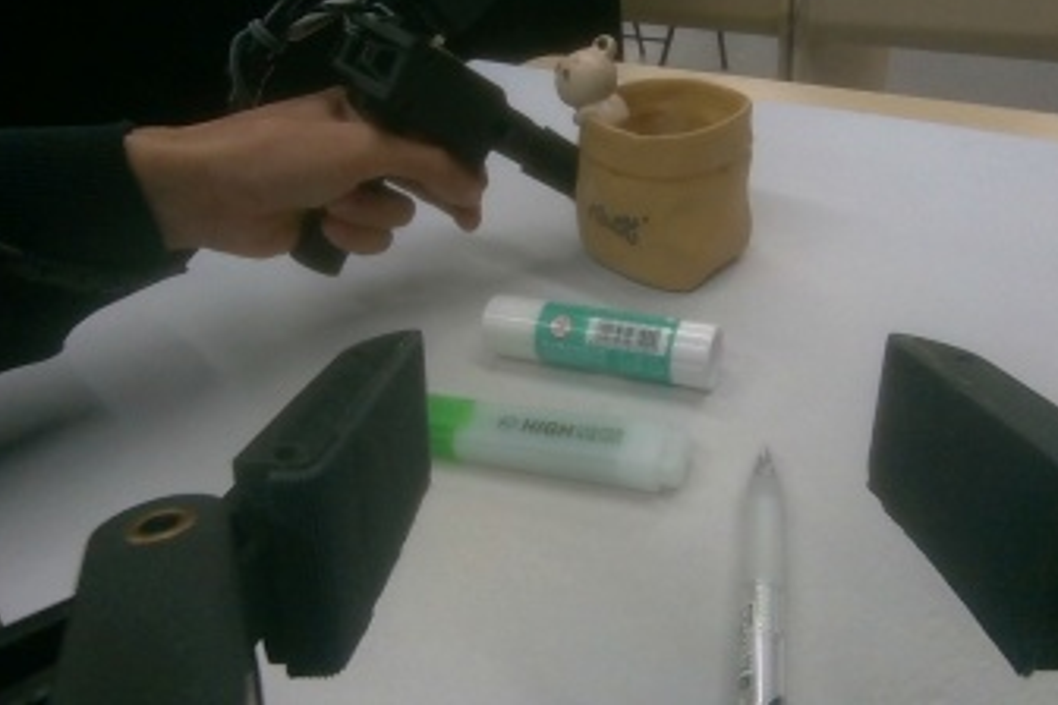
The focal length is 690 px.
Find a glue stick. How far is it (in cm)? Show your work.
Location: (599, 338)
Edge pixels: (595, 372), (604, 310)
Span in pixels = √((604 − 595)² + (372 − 310)²) = 63 px
Physical span ≈ 2.5 cm
Depth = focal length × physical span / span in pixels = 690 × 2.5 / 63 = 27.4 cm
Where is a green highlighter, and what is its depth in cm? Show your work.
Location: (558, 439)
Edge pixels: (552, 478), (563, 410)
Span in pixels = √((563 − 552)² + (478 − 410)²) = 69 px
Physical span ≈ 2.4 cm
Depth = focal length × physical span / span in pixels = 690 × 2.4 / 69 = 24.0 cm
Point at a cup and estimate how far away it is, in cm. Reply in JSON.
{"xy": [665, 180], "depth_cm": 28.7}
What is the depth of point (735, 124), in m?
0.283
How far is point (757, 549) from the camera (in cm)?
19.8
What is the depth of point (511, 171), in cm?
45.6
